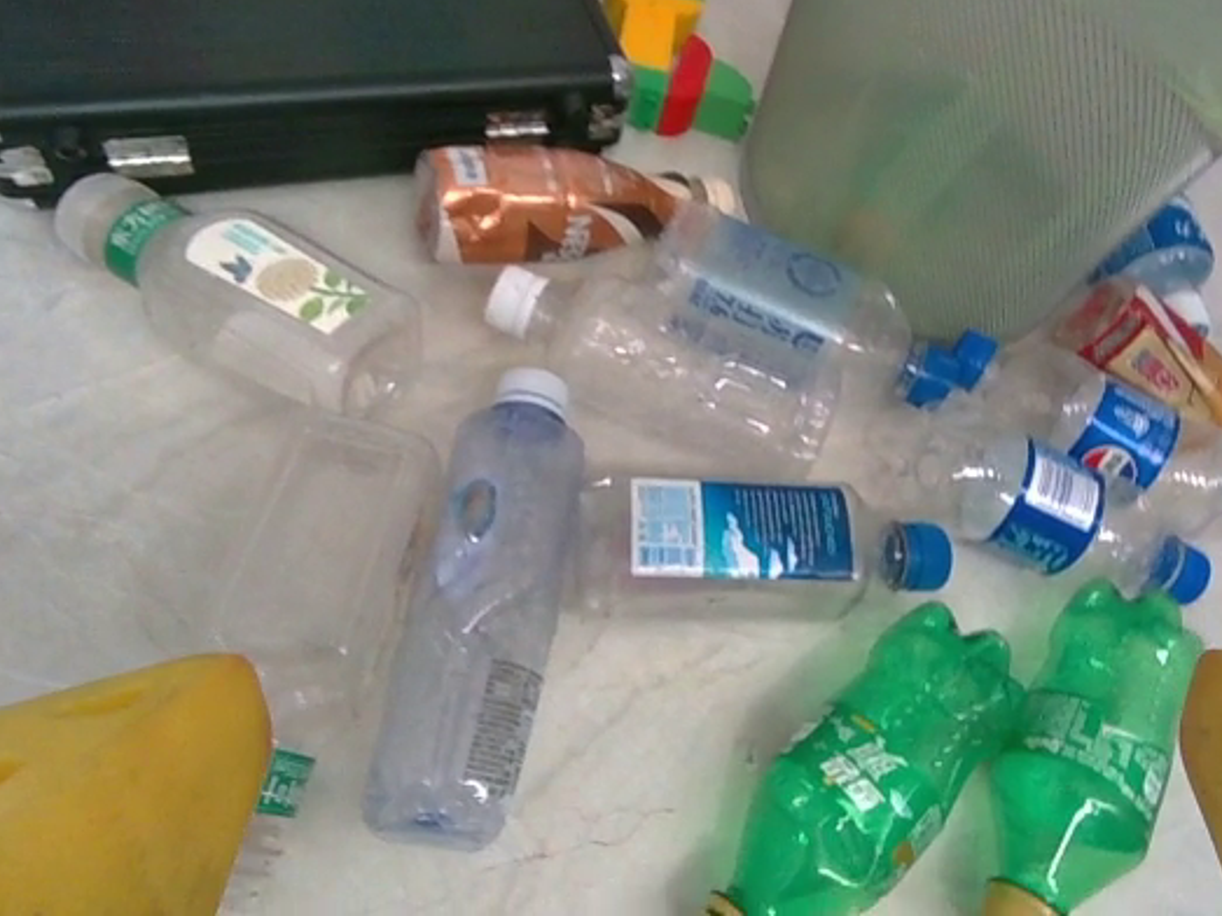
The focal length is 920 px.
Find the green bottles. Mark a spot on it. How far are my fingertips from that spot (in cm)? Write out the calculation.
Where the fingertips would meet: pixel (723, 705), depth ≈ 9.3 cm
Green bottles: pixel (882, 751), depth ≈ 32.6 cm
Ahead = object depth - fingertip depth = 32.6 - 9.3 = 23.3 cm
Right of the fingertips ≈ 5.8 cm
Down from the fingertips ≈ 10.5 cm
Total distance = √(ahead² + right² + down²) = √(23.3² + 5.8² + 10.5²) = 26.2 cm
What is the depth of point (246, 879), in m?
0.301
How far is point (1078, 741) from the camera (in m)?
0.349
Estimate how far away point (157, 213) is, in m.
0.389
